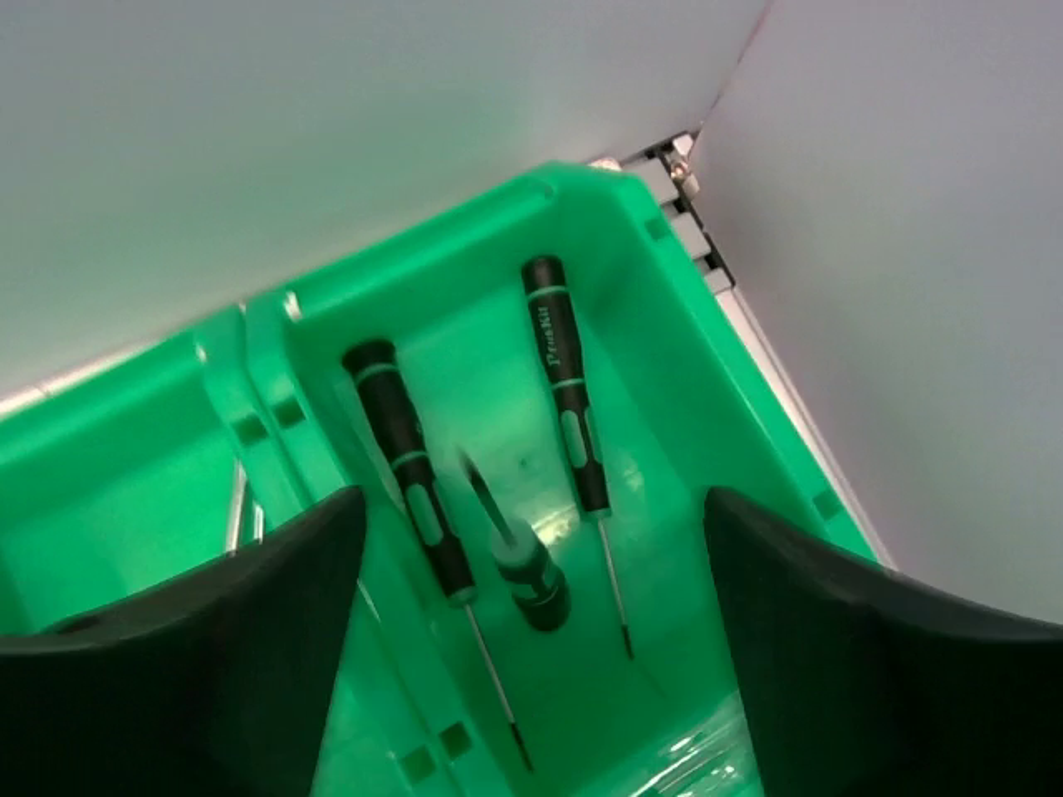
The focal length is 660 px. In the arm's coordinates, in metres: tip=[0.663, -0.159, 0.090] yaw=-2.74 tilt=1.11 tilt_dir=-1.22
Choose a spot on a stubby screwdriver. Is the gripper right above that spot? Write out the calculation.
Stubby screwdriver: at (529, 573)
Spot straight below the gripper: (509, 531)
Gap right in the image ≈ 0.006 m
Gap up in the image ≈ -0.014 m
Image right, in the arm's axes = (cos(yaw), sin(yaw)) = (cos(-2.74), sin(-2.74)) = (-0.920, -0.391)
Image up, in the arm's axes = (-sin(yaw), cos(yaw)) = (0.391, -0.920)
Move = gap right × image right + gap up × image up = 0.006 × (-0.920, -0.391) + (-0.014) × (0.391, -0.920) = (-0.011, 0.011) m
Target = tip + move = (0.663, -0.159) + (-0.011, 0.011) = (0.652, -0.148) m
Length of the move = √((-0.011)² + 0.011²) = 0.016 m
Lined up (within 0.02 m)? 0.016 < 0.02, so yes
